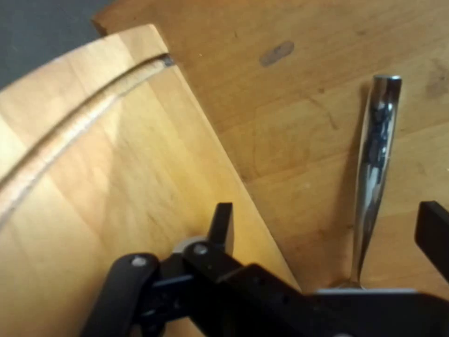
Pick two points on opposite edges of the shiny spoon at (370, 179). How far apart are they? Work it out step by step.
Real size: about 1.5 cm
Edge pixels: (357, 178), (385, 182)
Apparent size = sqrt((385 - 357)^2 + (182 - 178)^2) = 28 px
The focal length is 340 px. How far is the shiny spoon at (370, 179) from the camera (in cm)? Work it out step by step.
Depth = focal length * real size / apparent size = 340 * 1.5 / 28 = 18.2 cm
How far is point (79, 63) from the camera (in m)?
0.139
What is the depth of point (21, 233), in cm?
10.6
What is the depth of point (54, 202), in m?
0.117
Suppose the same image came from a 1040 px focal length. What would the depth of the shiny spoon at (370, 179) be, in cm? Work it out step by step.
Depth = focal length * real size / apparent size = 1040 * 1.5 / 28 = 55.7 cm
